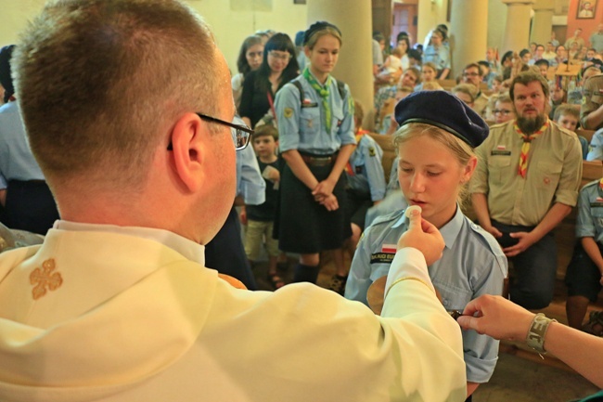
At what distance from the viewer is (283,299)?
2.83 ft

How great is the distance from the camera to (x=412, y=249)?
1239 millimetres

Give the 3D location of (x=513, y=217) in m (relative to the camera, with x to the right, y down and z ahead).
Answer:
(1.39, 0.11, 3.57)

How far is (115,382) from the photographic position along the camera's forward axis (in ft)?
2.50

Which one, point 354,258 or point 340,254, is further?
point 340,254

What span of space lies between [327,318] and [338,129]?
10.3 ft

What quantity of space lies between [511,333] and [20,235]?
2053 mm

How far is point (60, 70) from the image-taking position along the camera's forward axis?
82 centimetres

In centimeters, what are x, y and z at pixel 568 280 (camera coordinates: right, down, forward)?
(170, 51, 348)

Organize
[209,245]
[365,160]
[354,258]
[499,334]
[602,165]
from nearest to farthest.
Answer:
1. [499,334]
2. [354,258]
3. [209,245]
4. [602,165]
5. [365,160]

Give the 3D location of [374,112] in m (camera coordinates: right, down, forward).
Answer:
(0.93, -1.13, 6.98)

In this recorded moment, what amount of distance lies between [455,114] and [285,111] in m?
1.97

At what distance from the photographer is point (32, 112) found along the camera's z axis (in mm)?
854

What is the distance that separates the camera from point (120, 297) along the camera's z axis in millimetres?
788

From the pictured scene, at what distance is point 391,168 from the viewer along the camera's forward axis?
4.74 metres

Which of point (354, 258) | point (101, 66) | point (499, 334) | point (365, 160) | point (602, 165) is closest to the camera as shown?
point (101, 66)

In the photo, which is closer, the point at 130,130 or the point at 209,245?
the point at 130,130

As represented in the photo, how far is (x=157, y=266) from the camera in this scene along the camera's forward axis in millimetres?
842

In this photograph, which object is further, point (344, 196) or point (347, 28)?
point (347, 28)

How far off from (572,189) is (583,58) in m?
9.89

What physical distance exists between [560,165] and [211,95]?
3.15 meters

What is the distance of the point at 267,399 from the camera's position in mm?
813

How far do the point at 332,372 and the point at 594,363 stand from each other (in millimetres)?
862
